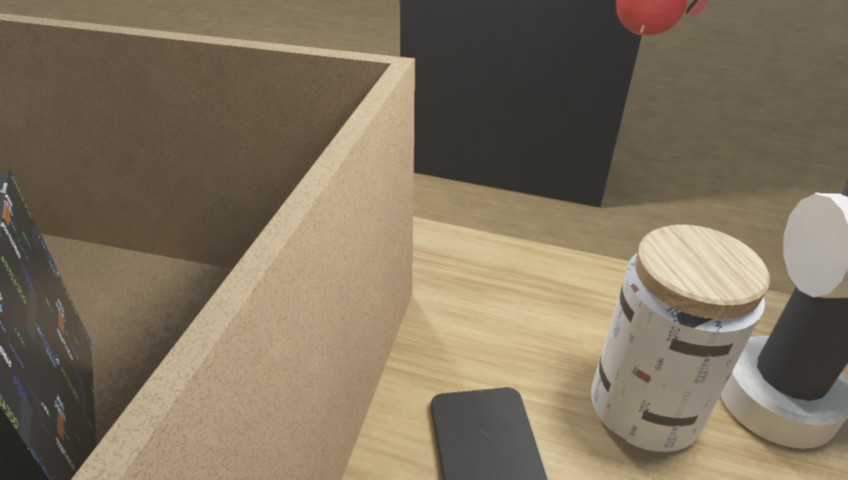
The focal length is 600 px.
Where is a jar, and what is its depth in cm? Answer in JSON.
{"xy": [677, 334], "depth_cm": 34.9}
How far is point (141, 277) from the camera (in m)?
0.55
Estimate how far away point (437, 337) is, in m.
0.50
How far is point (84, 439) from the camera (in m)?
0.39
